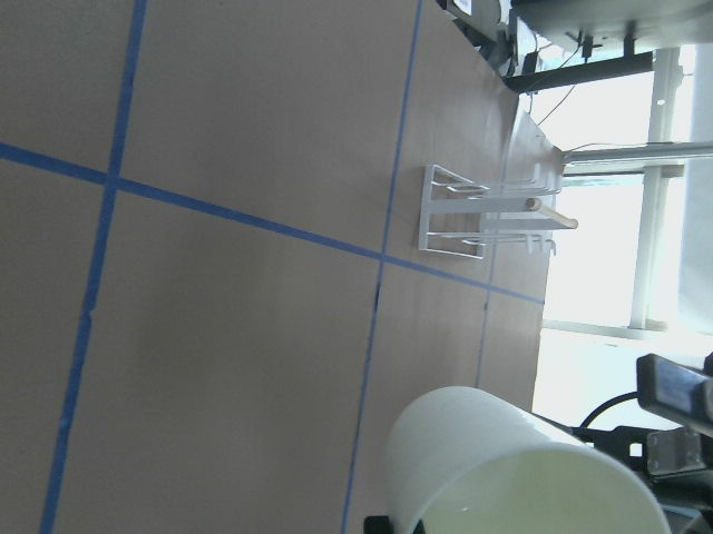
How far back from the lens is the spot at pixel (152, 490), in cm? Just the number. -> 44.8
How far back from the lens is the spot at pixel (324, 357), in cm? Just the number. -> 62.9
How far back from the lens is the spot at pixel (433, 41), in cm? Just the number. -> 79.2
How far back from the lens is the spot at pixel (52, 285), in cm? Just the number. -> 37.2
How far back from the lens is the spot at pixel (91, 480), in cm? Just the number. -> 40.4
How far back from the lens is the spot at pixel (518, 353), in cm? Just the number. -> 121.6
